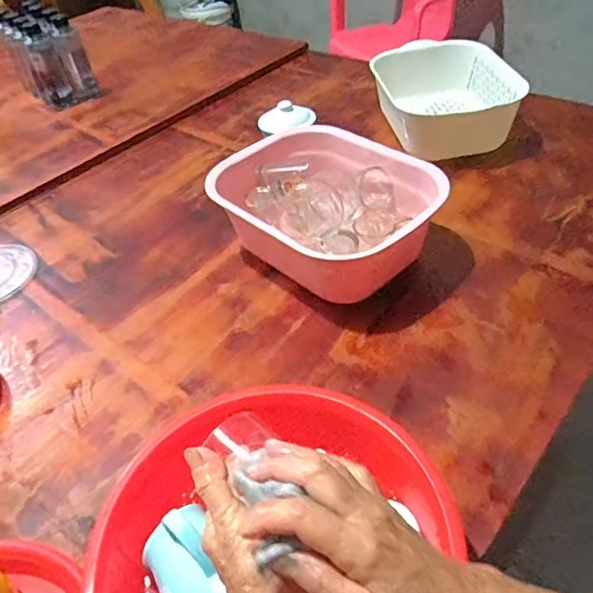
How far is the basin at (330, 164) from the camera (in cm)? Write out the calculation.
Edge pixels: (222, 161), (417, 258)
True span ≈ 29.8 cm
Apparent span = √((417 - 222)² + (258 - 161)²) = 218 px
Focal length ≈ 540 px
Depth = focal length · true span / apparent span = 540 · 29.8 / 218 = 73.8 cm
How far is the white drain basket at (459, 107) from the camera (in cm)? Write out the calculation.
Edge pixels: (376, 87), (530, 87)
True span ≈ 26.9 cm
Apparent span = 530 - 376 = 154 px
Depth = focal length · true span / apparent span = 540 · 26.9 / 154 = 94.3 cm
